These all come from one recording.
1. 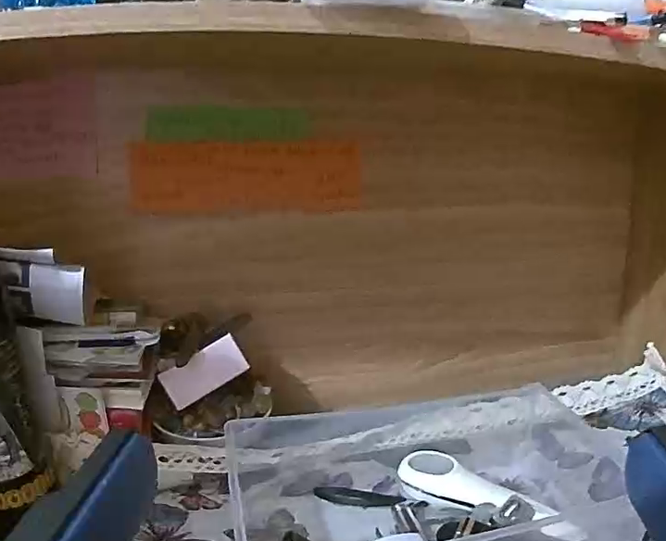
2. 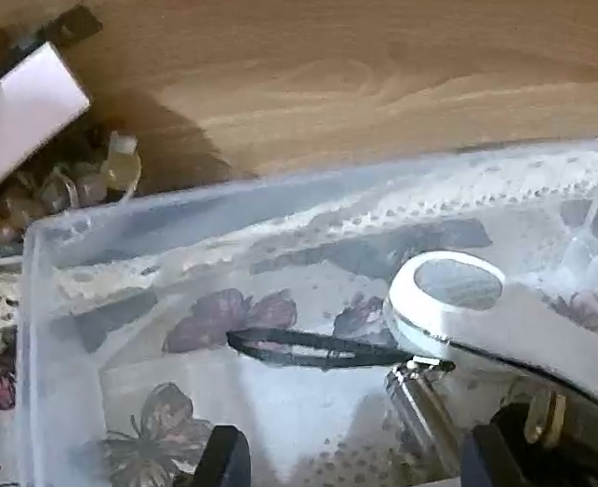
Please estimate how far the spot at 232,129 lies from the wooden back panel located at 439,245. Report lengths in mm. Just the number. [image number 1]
226
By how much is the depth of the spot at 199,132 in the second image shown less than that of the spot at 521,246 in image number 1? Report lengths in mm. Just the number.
241
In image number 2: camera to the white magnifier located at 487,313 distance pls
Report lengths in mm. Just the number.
195
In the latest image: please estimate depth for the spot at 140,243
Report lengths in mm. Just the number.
197
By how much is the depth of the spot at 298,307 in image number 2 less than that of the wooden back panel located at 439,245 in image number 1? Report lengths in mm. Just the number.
300
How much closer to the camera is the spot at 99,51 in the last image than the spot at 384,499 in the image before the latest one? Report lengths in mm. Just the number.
122
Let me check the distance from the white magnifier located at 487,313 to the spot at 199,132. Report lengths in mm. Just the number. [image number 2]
202
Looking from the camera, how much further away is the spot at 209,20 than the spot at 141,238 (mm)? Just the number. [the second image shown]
95
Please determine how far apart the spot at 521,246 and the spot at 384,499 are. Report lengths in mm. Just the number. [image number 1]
302
